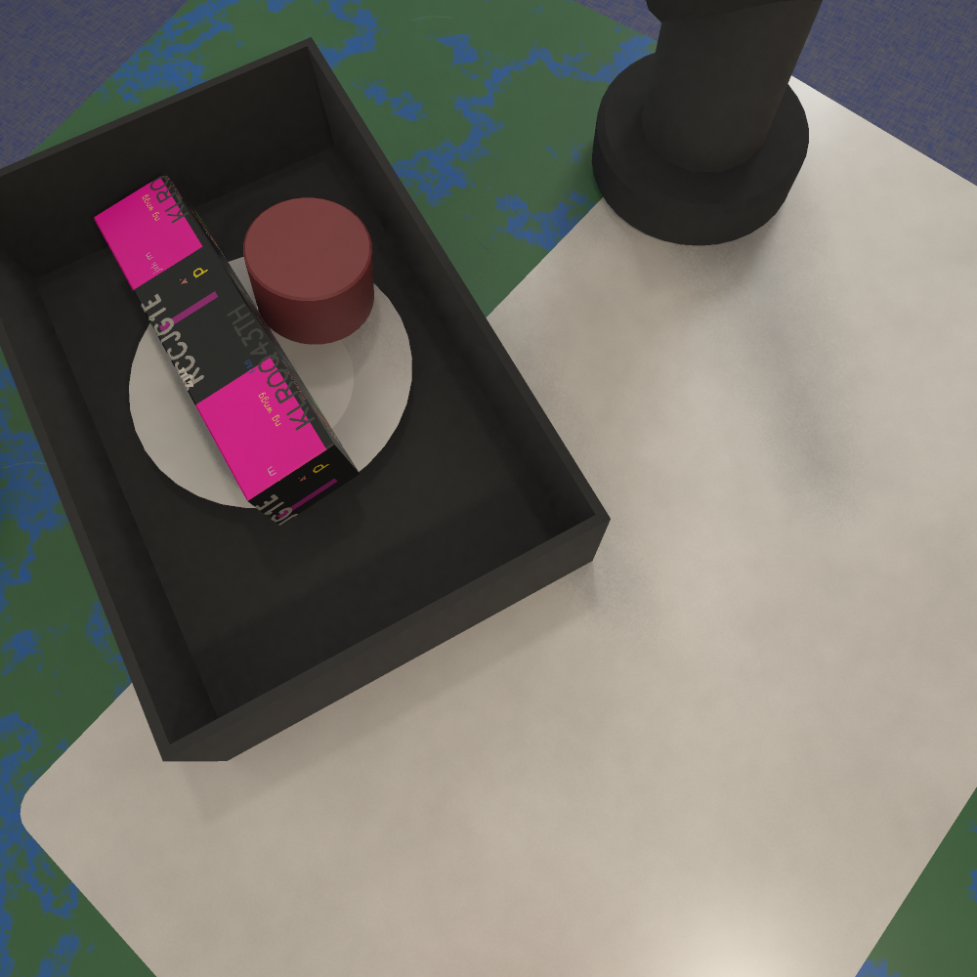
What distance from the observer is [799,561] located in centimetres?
40.6

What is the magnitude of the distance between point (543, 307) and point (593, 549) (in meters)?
0.151

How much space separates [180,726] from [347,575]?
0.106 m

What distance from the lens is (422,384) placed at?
438 mm

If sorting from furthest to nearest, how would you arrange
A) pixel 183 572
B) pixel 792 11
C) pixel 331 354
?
pixel 331 354
pixel 183 572
pixel 792 11

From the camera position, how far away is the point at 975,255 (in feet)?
1.508

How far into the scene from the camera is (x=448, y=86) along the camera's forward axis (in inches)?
19.96

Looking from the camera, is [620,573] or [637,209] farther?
[637,209]

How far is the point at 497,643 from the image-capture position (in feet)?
1.299

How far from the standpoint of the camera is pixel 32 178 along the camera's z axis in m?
0.409

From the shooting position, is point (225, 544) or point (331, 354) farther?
point (331, 354)

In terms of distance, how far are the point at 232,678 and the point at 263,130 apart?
0.299 metres

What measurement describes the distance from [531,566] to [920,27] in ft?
5.544

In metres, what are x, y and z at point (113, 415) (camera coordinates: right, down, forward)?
(-0.202, -0.039, 0.436)

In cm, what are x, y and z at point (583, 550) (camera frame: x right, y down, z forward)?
(4.3, 2.8, 37.0)

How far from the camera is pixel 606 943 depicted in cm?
35.4

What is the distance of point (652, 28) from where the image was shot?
1540mm

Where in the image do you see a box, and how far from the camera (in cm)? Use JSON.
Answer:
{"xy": [225, 354], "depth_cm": 37.6}
